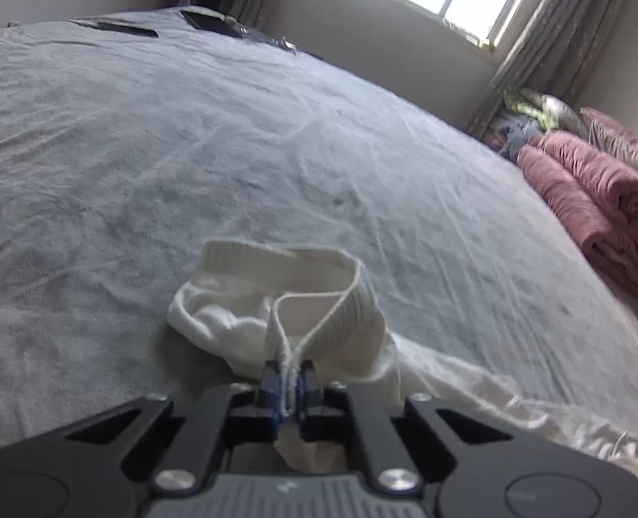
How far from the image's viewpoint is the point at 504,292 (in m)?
0.429

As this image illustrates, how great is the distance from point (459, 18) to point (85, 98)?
2.497 meters

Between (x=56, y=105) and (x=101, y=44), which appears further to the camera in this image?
(x=101, y=44)

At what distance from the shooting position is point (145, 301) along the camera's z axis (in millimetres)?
199

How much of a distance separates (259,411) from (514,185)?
1185 millimetres

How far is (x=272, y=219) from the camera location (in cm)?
31.9

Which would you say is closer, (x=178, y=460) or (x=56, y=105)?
(x=178, y=460)

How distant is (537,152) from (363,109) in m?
0.812

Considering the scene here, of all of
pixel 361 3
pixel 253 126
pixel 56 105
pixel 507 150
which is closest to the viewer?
pixel 56 105

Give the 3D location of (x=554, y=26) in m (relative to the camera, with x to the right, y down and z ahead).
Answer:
(1.464, -1.422, 1.673)

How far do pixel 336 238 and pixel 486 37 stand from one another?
2483mm

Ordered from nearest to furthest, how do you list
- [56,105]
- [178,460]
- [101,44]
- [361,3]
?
[178,460] < [56,105] < [101,44] < [361,3]

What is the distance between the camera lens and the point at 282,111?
57.5cm

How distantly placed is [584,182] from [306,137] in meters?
0.955

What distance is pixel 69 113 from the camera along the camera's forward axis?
1.041ft

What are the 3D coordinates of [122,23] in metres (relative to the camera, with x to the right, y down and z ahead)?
(-0.482, -0.615, 0.749)

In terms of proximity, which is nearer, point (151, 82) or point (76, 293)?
point (76, 293)

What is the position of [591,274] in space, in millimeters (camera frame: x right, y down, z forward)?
(686, 28, 780)

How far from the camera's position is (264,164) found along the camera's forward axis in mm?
393

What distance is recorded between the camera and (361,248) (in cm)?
34.6

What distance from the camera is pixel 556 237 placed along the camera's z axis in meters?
0.847

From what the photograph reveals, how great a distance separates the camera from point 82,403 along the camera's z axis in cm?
13.7

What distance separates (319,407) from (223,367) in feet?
0.325
